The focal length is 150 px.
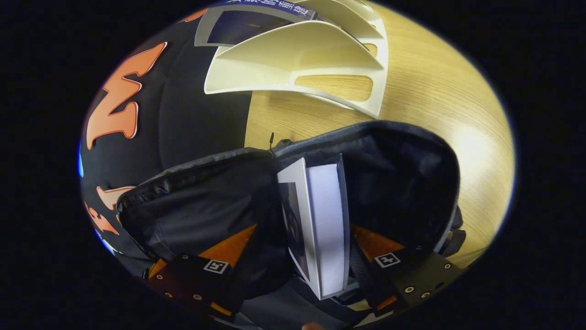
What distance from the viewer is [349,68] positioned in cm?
17.4

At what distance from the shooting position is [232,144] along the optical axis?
1.735ft

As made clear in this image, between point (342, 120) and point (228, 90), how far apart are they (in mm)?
172

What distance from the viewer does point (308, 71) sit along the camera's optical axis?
0.24 m

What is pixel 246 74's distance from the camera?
0.21 m

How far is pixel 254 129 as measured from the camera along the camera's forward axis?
462 mm

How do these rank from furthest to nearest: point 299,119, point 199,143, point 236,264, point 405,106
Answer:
point 199,143
point 299,119
point 405,106
point 236,264

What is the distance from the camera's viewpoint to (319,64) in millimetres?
213

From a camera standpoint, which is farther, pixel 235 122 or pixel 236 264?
pixel 235 122

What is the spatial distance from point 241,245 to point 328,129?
8.74 inches

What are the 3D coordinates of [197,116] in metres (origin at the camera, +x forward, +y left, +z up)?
(0.391, 0.330, 0.202)

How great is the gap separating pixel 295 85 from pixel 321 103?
0.09m

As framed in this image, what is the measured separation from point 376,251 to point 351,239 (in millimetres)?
29

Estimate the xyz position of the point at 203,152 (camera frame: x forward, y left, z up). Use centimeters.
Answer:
(45.2, 32.5, 6.6)

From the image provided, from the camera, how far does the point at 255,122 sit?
45.5cm

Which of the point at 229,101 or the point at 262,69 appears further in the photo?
the point at 229,101

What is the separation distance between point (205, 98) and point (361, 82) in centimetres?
48.2

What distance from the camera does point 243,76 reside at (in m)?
0.21

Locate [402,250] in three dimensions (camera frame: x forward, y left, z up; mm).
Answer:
(67, -78, -66)

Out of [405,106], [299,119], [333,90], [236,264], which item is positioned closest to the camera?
[236,264]

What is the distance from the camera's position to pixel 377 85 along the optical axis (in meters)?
0.15

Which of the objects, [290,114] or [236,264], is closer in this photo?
[236,264]

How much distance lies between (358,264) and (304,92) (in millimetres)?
144
